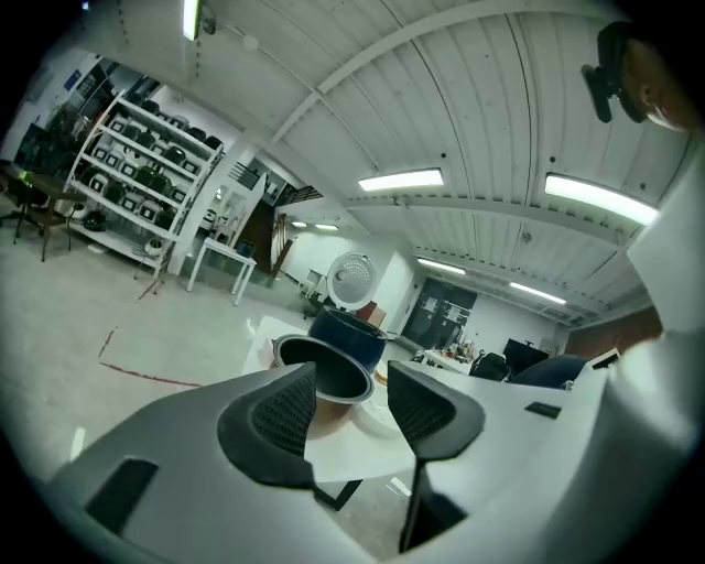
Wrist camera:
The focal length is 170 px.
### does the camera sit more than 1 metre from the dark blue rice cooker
no

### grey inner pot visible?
yes

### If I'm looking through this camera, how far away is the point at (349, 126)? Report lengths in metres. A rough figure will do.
1.6

